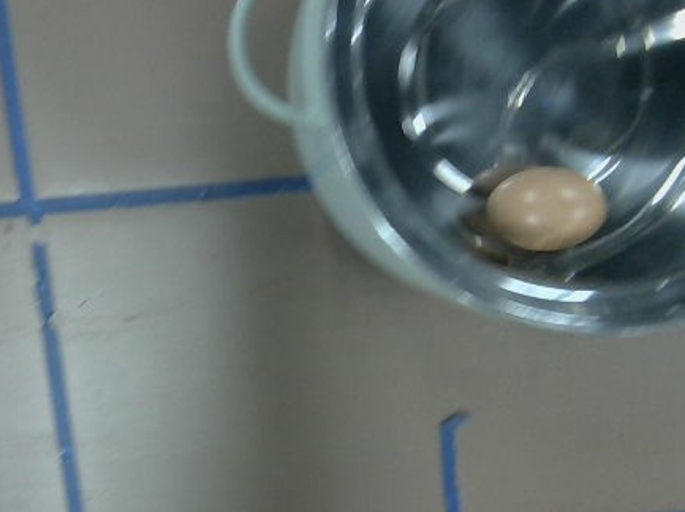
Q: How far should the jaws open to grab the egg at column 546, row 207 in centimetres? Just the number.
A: 5.6
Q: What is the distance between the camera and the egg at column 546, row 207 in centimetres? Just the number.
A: 35.2
